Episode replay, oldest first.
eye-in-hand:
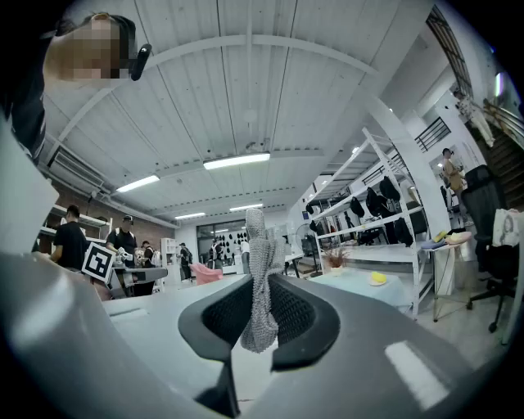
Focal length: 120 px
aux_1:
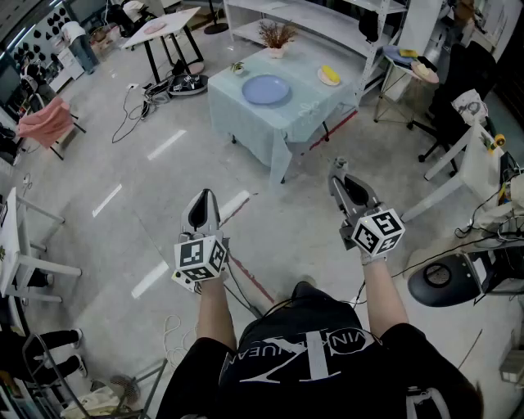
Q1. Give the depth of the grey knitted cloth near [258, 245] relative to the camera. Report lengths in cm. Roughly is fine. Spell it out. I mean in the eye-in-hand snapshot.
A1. Eleven centimetres.

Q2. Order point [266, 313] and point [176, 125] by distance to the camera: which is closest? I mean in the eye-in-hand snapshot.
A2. Point [266, 313].

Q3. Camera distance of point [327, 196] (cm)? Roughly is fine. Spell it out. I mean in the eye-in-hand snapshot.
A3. Two hundred seventy-six centimetres.

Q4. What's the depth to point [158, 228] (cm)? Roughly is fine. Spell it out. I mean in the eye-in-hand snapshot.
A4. Four hundred eighteen centimetres.

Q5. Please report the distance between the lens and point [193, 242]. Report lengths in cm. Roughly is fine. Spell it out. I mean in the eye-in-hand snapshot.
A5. Four hundred eighty centimetres.

